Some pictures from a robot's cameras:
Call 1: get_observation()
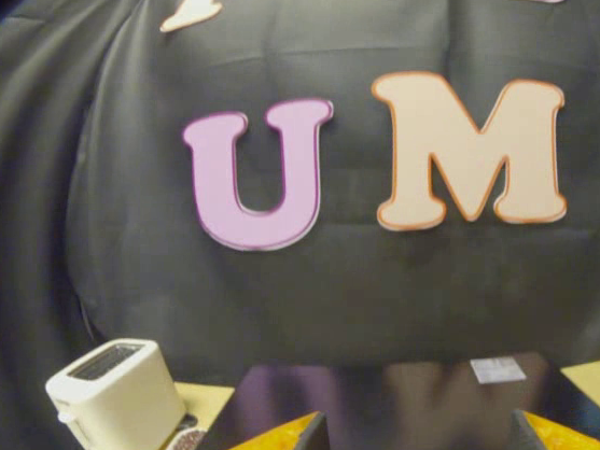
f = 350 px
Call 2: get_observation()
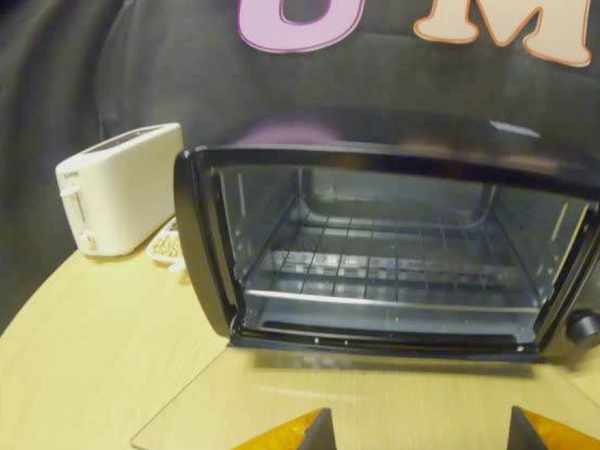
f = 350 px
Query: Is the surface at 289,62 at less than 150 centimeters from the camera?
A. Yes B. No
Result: A
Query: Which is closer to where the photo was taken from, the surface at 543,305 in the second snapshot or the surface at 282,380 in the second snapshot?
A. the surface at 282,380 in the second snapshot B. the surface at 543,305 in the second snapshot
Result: B
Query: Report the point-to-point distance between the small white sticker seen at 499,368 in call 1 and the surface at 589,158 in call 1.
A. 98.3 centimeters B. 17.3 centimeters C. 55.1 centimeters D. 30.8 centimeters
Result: C
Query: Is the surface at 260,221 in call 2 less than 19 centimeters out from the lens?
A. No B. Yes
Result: A
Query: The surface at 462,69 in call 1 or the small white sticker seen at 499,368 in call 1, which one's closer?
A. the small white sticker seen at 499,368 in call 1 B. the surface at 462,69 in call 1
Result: A
